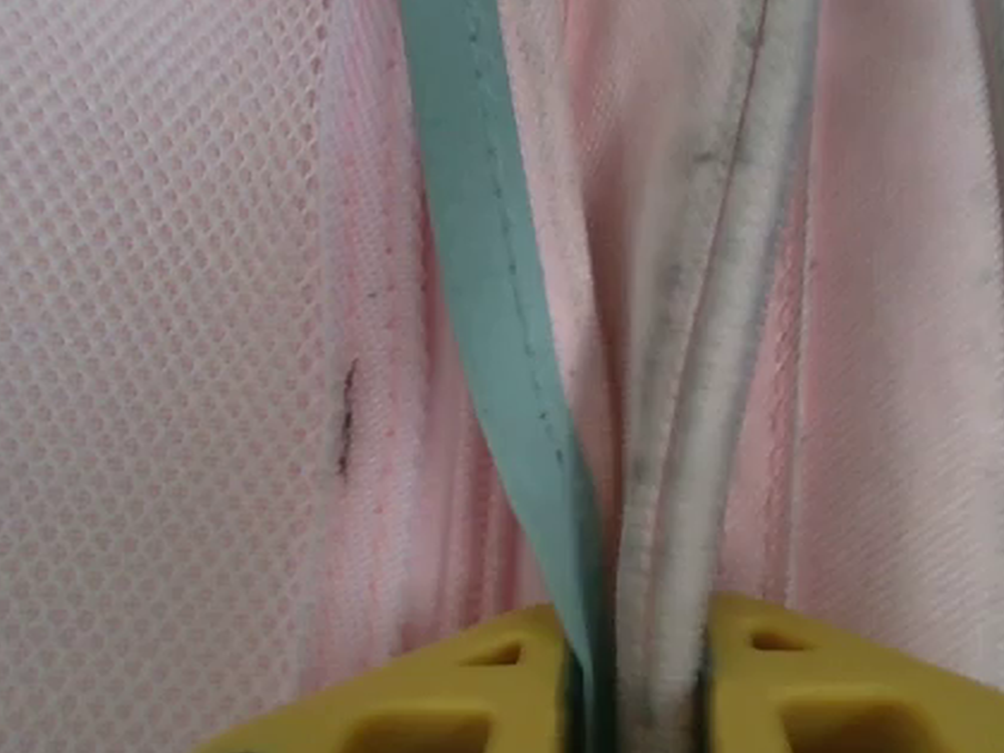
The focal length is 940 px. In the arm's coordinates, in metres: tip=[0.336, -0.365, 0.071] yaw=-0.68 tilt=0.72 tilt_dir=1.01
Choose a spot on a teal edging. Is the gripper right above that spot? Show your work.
Teal edging: pixel (467, 209)
Where the gripper would land: (629, 637)
Error right in the image ≈ -0.013 m
Error up in the image ≈ 0.038 m
Image right, in the arm's axes = (cos(yaw), sin(yaw)) = (cos(-0.68), sin(-0.68)) = (0.778, -0.629)
Image up, in the arm's axes = (-sin(yaw), cos(yaw)) = (0.629, 0.778)
Move = error right × image right + error up × image up = -0.013 × (0.778, -0.629) + 0.038 × (0.629, 0.778) = (0.014, 0.038) m
New position = tip + move = (0.336, -0.365) + (0.014, 0.038) = (0.350, -0.327) m
Distance to move = √(0.014² + 0.038²) = 0.040 m
Lined up (within 0.02 m)? 0.040 ≥ 0.02, so no
